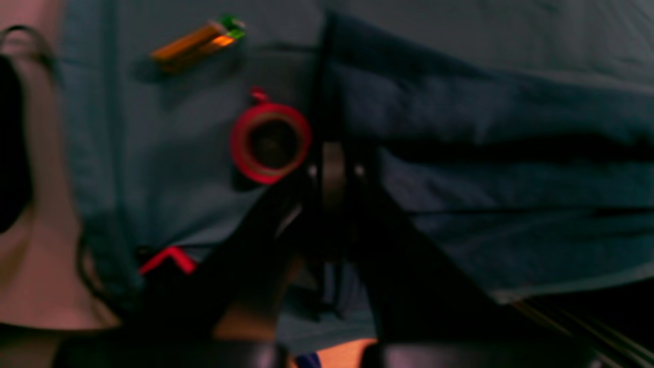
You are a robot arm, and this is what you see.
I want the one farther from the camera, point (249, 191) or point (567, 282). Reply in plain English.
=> Point (567, 282) is further away.
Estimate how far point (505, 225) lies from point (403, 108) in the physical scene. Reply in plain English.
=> 11.1 centimeters or so.
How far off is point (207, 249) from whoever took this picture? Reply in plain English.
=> I'd estimate 18.1 centimeters.
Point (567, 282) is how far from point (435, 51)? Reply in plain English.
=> About 19.6 centimeters, straight-line.
